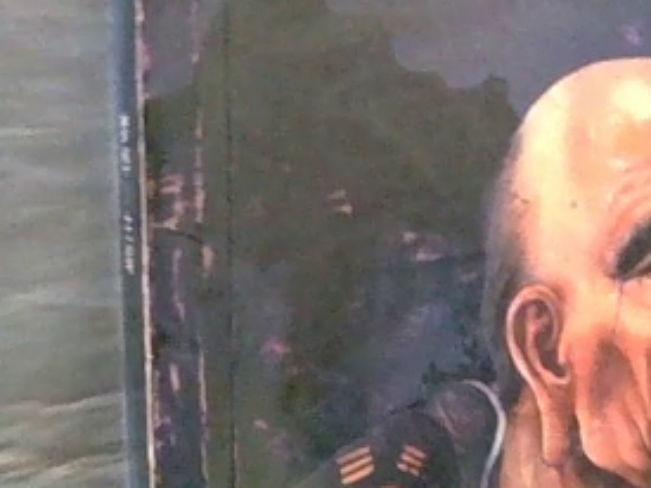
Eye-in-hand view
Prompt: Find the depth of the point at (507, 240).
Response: 106 mm

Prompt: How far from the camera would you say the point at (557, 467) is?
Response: 111 mm

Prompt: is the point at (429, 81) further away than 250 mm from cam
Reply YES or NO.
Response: NO

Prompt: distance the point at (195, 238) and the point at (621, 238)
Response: 52 mm

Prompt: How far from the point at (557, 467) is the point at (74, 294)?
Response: 60 mm

